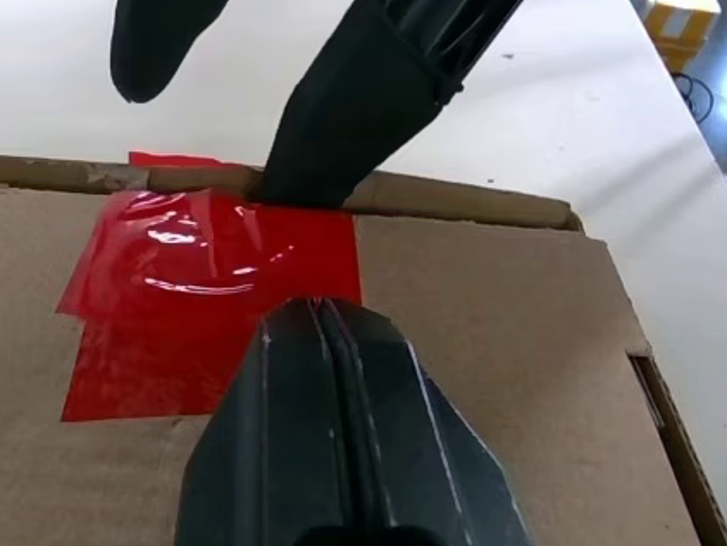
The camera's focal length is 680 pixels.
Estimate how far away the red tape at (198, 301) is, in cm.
11.0
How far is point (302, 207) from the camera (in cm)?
12.5
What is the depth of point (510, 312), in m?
0.111
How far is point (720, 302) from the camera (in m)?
0.206
